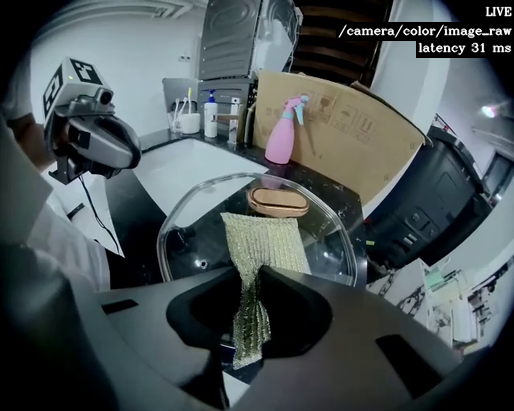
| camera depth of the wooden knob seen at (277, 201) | 13.4 cm |
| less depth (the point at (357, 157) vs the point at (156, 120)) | the point at (357, 157) |
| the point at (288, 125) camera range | 30.8 cm |
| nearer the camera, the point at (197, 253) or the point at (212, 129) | the point at (197, 253) |
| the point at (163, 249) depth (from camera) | 13.7 cm |
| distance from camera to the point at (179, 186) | 24.5 cm |
